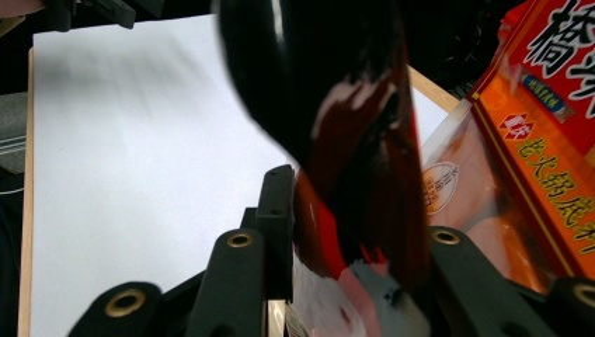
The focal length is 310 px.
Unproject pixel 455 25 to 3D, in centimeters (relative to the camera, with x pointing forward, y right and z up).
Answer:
(147.6, 77.1, 69.4)

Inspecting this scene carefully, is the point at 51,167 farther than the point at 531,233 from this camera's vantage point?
Yes

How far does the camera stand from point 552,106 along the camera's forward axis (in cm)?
13.6

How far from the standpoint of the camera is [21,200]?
0.384 m

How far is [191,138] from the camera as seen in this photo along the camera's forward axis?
364mm

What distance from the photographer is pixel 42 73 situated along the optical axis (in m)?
0.429

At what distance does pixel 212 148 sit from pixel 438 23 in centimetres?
156.1

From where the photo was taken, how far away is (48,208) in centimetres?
28.6

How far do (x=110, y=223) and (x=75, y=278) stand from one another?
5.2 centimetres

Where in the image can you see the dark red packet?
(351,141)

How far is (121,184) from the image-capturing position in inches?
12.20

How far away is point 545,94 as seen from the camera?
0.142 meters

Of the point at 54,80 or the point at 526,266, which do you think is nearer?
the point at 526,266

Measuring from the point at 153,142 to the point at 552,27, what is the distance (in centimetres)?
35.9

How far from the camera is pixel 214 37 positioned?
0.542 meters

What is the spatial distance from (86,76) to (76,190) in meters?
0.215

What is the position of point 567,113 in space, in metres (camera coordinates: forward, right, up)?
(0.128, 0.114, 0.023)

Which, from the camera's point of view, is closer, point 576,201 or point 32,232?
point 576,201
